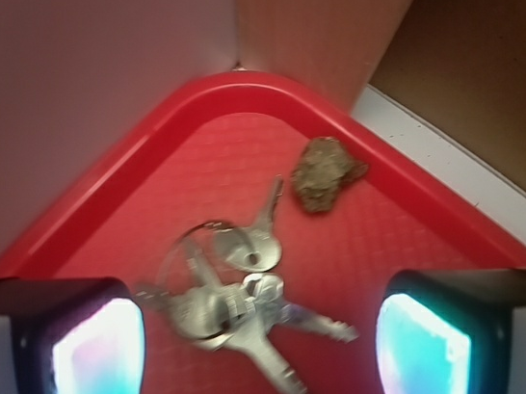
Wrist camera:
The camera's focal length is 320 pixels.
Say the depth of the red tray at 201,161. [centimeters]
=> ~17.9 cm
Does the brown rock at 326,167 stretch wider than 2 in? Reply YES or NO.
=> NO
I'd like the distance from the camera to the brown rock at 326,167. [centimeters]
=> ~14.4 cm
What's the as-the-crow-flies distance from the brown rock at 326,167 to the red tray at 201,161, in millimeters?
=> ~71 mm
